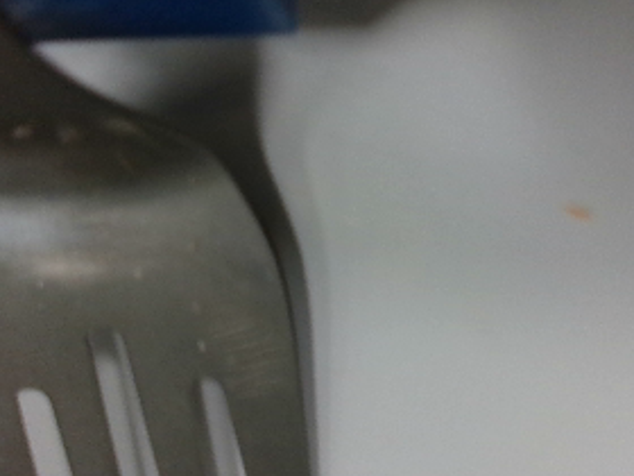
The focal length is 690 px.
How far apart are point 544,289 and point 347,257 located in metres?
0.021

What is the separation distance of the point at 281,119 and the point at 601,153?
0.032 metres

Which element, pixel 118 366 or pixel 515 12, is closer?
pixel 515 12

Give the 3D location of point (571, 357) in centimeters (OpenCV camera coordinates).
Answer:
(2.7, 1.3, 7.4)

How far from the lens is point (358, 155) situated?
71mm

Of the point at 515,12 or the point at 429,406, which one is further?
the point at 429,406

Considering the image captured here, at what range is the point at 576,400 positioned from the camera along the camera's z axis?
0.249 ft

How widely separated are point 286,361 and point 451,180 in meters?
0.029

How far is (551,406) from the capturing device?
7.7cm

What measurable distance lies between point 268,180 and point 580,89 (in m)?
0.033

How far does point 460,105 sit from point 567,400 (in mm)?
35

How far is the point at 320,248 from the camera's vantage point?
7.7 cm

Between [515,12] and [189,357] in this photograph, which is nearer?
[515,12]

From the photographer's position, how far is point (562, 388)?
76 mm

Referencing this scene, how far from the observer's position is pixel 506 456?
0.082 m

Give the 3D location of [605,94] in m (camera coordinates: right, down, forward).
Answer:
(0.026, -0.013, 0.062)

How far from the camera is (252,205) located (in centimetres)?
7.6

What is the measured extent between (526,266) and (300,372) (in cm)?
2.9

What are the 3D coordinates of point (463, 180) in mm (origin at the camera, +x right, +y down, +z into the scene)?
(15, -6, 69)

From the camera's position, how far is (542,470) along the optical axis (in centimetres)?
8.1

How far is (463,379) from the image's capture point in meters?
0.079
